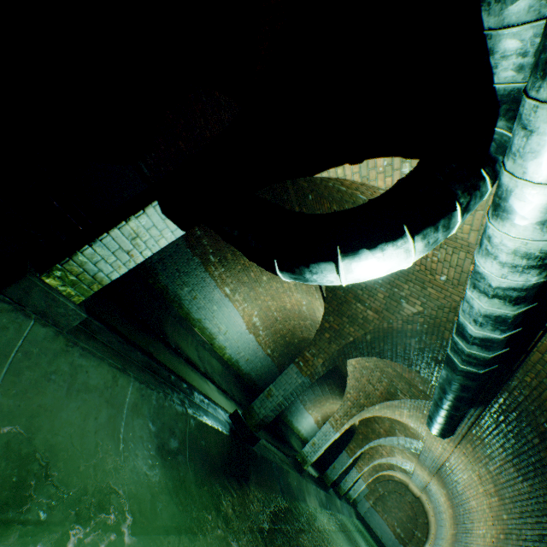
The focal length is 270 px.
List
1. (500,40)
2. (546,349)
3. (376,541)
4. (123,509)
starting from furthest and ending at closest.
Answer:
(376,541) > (546,349) > (123,509) > (500,40)

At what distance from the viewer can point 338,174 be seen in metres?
3.34

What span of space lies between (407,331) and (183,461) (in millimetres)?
4762

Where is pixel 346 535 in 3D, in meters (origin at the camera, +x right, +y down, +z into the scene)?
(3.29, 11.78, 12.30)

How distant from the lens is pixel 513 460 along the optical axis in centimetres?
581

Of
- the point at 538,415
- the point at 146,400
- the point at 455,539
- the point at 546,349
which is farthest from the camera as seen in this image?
the point at 455,539

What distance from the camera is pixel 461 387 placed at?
4.42 metres

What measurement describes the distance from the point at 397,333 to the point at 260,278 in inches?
226

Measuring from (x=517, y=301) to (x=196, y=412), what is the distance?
437cm

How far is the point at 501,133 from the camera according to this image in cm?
208

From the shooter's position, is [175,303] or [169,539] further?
[175,303]

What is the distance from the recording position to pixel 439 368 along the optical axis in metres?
6.38

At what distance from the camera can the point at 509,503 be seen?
6301 millimetres

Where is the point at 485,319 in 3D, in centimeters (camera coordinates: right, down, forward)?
(237, 51, 307)

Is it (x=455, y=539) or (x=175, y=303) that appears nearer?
(x=175, y=303)

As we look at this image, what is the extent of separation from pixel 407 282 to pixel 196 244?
6.15 metres

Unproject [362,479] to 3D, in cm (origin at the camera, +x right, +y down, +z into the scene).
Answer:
(661, 1522, 2025)

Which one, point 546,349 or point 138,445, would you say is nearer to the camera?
point 138,445

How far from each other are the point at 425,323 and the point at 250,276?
6.39m

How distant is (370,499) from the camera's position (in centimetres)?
2295

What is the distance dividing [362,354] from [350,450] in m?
9.46

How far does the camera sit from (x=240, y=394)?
1279 centimetres

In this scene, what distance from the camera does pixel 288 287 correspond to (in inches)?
428
